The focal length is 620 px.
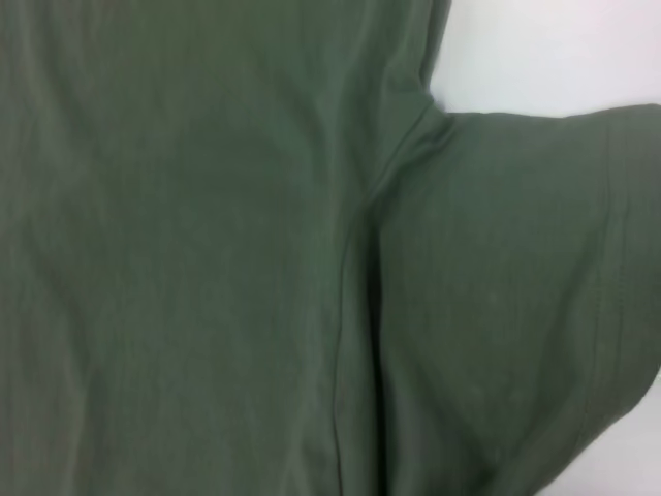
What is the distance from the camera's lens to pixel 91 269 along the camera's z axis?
298mm

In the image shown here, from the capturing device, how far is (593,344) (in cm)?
19.4

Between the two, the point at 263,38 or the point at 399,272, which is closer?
the point at 399,272

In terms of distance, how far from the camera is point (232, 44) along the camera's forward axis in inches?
12.06

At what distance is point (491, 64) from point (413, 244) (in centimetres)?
7.7

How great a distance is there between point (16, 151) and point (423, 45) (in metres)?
0.240

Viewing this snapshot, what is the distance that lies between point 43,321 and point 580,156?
248mm

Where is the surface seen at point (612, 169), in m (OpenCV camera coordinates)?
(0.092, -0.027, 0.210)

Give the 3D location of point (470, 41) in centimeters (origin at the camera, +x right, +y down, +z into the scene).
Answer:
(5.3, -8.2, 24.9)

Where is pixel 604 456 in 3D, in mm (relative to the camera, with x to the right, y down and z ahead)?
(78, 61, 185)

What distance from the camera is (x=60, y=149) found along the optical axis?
33.6 cm

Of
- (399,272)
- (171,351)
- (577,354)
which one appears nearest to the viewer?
(577,354)

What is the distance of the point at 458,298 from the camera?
8.59 inches

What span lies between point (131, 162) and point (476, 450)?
210 mm

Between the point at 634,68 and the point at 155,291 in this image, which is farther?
the point at 155,291

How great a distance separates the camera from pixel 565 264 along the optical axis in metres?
0.207

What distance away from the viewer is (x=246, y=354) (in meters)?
0.249

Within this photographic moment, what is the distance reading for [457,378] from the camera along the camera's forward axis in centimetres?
21.0

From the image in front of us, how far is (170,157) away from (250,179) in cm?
5.0

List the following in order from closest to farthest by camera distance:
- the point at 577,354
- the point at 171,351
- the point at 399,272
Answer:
the point at 577,354 → the point at 399,272 → the point at 171,351

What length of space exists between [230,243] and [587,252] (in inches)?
5.59

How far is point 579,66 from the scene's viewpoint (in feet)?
0.745

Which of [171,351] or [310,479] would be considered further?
[171,351]
